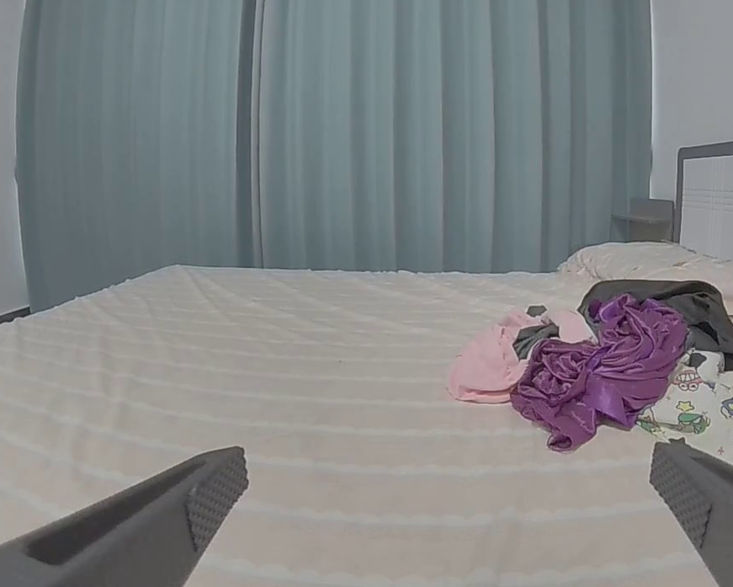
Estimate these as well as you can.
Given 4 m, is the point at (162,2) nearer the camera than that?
Yes
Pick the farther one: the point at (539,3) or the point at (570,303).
The point at (539,3)
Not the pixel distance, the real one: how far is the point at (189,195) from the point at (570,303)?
1.69 m
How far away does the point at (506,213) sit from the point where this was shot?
1.73 m
